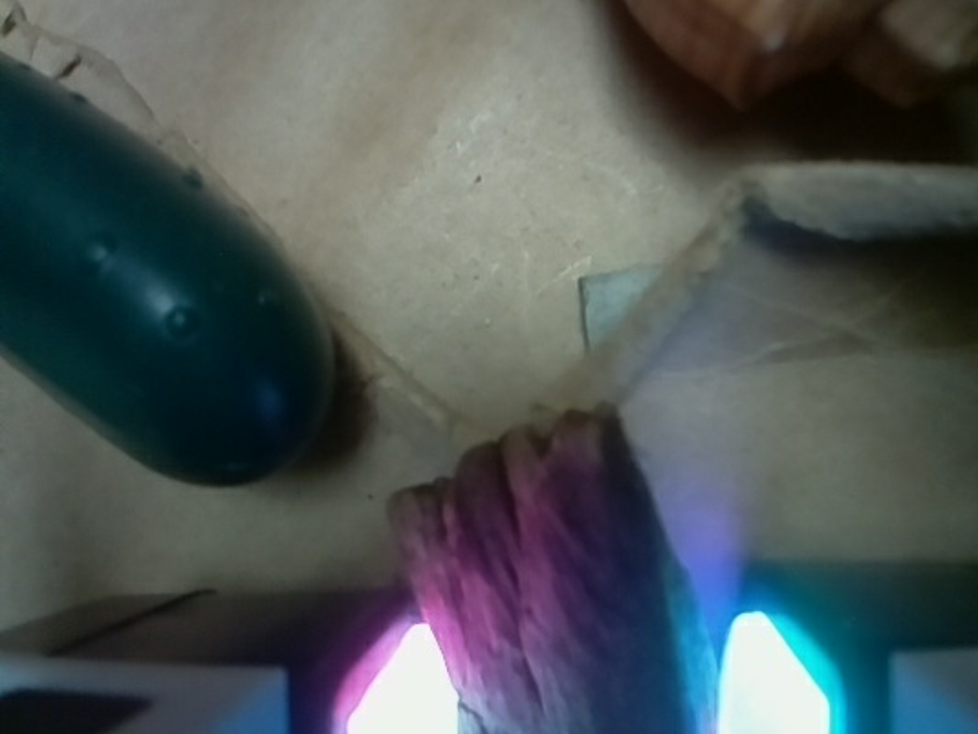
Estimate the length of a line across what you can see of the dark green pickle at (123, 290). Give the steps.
Real span ~ 1.9 cm
Edges: (46, 389), (203, 188)
Span in the image = sqrt((203 - 46)**2 + (389 - 188)**2) = 255 px
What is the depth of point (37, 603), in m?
0.062
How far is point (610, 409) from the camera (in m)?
0.057
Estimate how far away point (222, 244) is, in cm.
4.3
